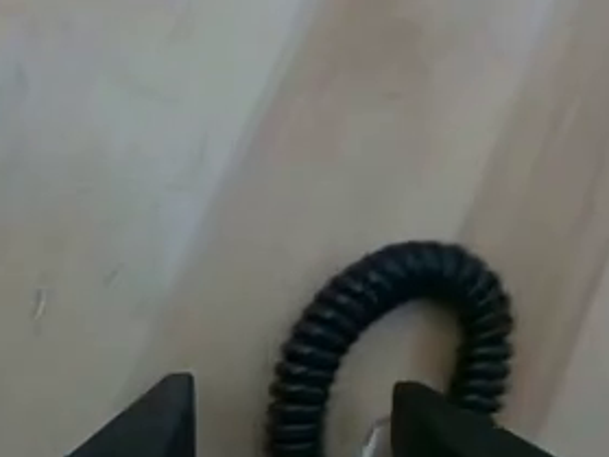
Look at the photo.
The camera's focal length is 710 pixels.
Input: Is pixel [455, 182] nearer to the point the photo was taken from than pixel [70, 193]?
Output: no
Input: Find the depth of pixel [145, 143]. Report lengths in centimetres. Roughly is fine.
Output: 11
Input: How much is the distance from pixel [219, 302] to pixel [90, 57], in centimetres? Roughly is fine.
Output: 4
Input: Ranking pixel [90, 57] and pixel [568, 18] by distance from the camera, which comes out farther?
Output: pixel [568, 18]
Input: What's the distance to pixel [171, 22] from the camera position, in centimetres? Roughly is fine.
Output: 11
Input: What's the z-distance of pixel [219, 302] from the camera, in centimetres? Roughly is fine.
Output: 12
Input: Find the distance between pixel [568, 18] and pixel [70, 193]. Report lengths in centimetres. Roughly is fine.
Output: 10
